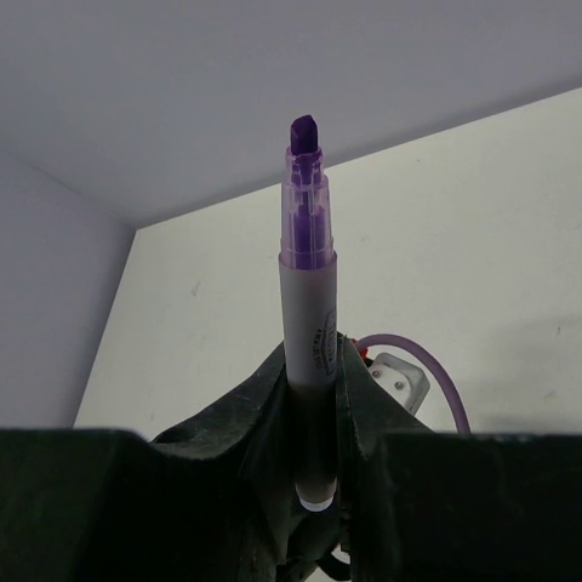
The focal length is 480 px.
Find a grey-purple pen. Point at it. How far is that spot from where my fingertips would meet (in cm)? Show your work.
Where the fingertips would meet: pixel (317, 347), depth ≈ 14.9 cm
Grey-purple pen: pixel (307, 257), depth ≈ 8.9 cm
Forward = object depth − fingertip depth = 8.9 − 14.9 = -6.0 cm
Right of the fingertips ≈ 0.0 cm
Down from the fingertips ≈ -2.4 cm
Distance = √(forward² + right² + down²) = √((-6.0)² + 0.0² + (-2.4)²) = 6.5 cm
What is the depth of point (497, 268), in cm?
51.9
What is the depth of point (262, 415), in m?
0.087
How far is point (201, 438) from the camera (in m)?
0.074
